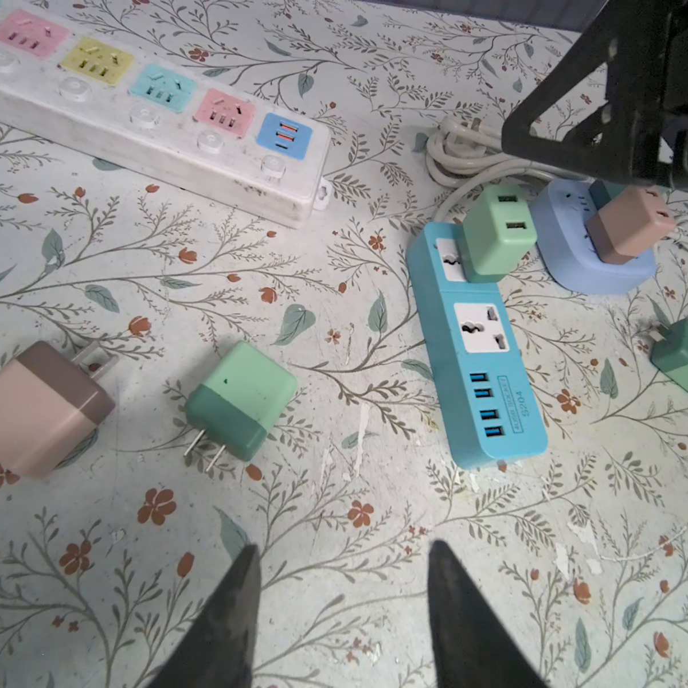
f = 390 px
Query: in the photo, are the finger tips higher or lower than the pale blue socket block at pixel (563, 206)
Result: lower
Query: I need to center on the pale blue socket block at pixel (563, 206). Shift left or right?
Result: right
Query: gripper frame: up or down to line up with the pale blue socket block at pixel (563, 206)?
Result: up
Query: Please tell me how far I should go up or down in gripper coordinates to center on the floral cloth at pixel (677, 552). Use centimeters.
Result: down 14.8 centimeters
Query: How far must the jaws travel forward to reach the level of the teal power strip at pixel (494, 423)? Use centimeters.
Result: approximately 12.2 centimeters
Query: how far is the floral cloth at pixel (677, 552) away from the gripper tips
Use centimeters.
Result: approximately 29.3 centimeters
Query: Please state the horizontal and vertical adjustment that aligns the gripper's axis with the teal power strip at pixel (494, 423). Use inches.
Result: right 3.6 inches, down 2.1 inches
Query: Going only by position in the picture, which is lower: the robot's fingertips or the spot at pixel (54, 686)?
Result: the spot at pixel (54, 686)
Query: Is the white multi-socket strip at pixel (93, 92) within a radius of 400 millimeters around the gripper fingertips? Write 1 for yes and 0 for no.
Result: 1
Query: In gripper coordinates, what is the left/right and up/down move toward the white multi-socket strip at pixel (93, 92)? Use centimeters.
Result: left 15.4 centimeters, up 11.1 centimeters
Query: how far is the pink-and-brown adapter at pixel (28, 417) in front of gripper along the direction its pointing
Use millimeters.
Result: approximately 76 millimeters
